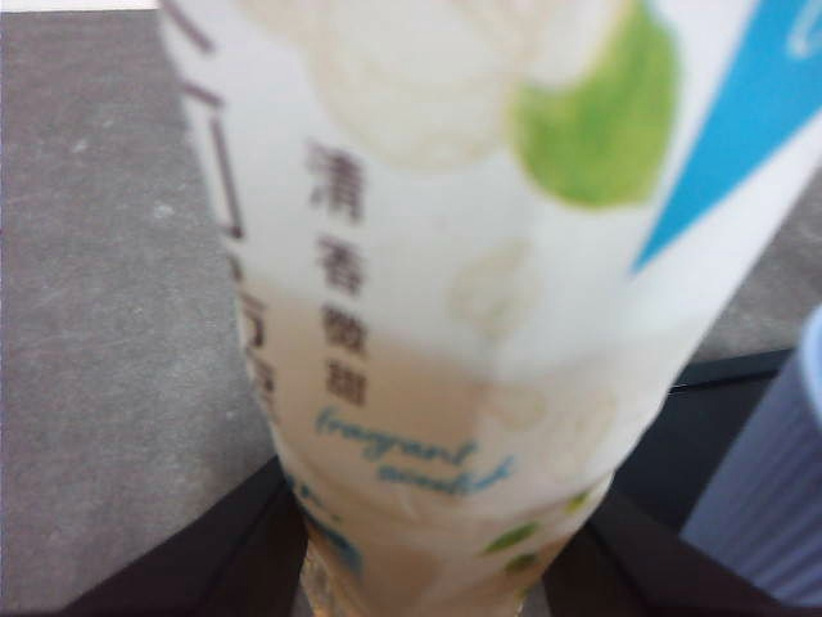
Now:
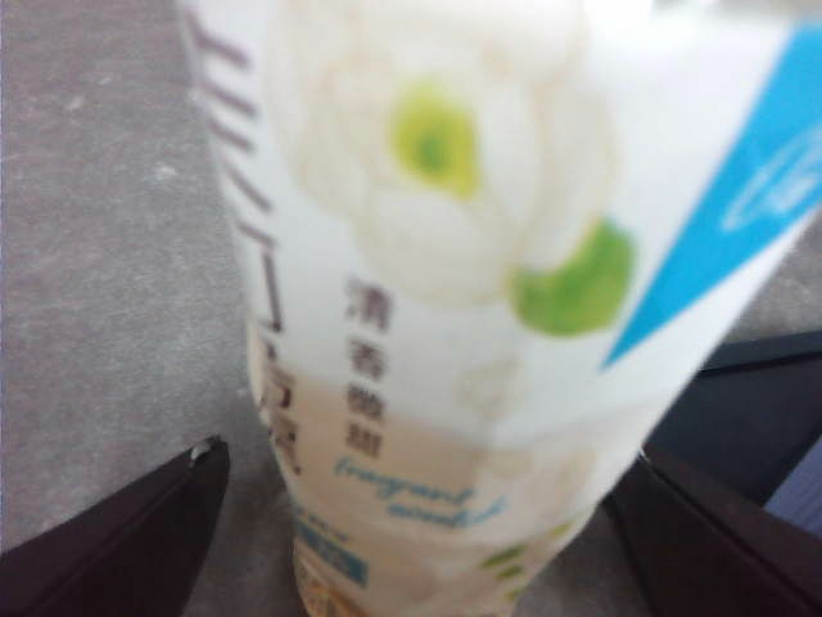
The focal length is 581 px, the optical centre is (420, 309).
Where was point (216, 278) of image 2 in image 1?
[208, 309]
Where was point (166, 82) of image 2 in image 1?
[164, 125]
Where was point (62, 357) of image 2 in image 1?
[69, 384]
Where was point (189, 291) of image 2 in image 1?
[184, 322]
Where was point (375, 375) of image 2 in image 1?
moved
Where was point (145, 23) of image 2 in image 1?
[145, 68]
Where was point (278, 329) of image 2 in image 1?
moved
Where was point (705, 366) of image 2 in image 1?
hidden
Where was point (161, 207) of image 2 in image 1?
[159, 244]
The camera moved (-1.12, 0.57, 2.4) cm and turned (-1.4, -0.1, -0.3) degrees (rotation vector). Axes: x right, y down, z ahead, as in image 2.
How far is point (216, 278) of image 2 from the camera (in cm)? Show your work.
In image 1: (208, 309)
Lens distortion: small
Corrected for the turn = (208, 309) rotated by (1.4, 0.1, 0.3) degrees = (209, 294)
Parallax in y = 294 − 278 = 16 px
Pixels from centre = 294 − 309 = -15 px
Depth = (focal length × move down − pixels from centre × move ahead) / parallax = (581 × 0.57 − (-15) × 2.4) / 16 = (331.17 − (-36)) / 16 = 367.17 / 16 = 22.9 cm
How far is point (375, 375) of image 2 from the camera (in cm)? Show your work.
In image 1: it moved, so can't triangulate
Depth by eye ≈ 5.9 cm
